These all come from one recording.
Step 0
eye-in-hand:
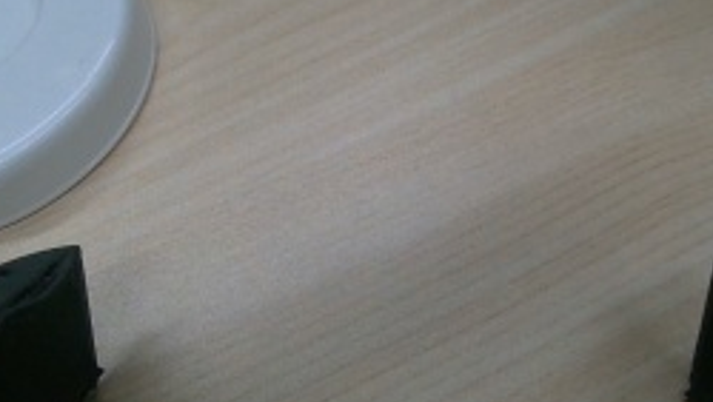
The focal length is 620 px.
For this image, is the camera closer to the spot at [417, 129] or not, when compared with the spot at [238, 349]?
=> no
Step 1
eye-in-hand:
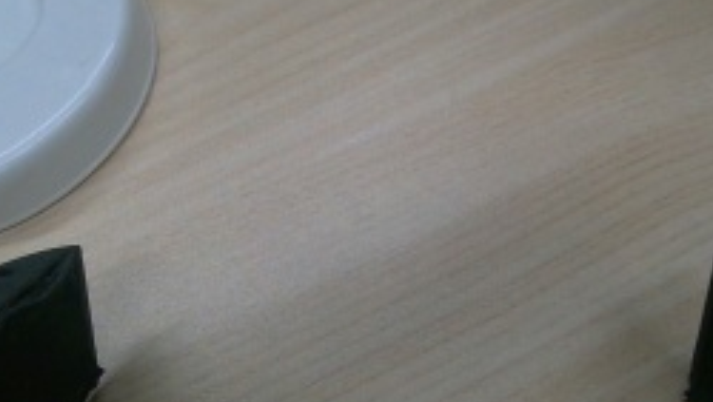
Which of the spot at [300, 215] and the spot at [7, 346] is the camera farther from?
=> the spot at [300, 215]
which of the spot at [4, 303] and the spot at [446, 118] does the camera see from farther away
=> the spot at [446, 118]
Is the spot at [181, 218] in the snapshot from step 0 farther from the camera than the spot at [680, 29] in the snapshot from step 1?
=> no
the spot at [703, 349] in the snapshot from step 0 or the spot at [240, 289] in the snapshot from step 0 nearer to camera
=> the spot at [703, 349] in the snapshot from step 0
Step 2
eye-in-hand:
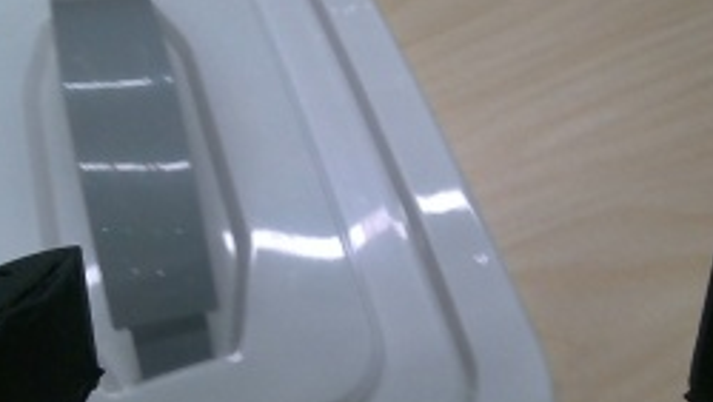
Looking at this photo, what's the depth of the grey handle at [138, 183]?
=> 13.3 cm
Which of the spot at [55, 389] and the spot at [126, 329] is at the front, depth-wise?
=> the spot at [55, 389]
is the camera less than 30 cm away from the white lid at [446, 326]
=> yes
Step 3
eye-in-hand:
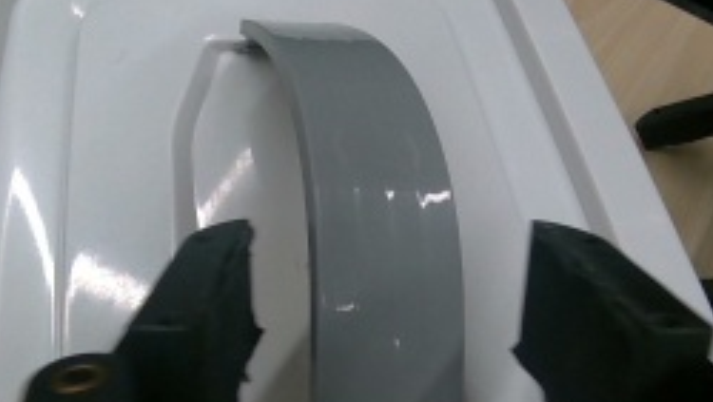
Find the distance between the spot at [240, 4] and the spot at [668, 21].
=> 30.1 cm
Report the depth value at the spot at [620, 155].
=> 16.4 cm
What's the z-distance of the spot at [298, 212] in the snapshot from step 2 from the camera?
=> 16.8 cm
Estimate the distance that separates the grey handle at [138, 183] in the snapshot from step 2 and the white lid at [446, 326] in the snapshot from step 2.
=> 8.0 cm
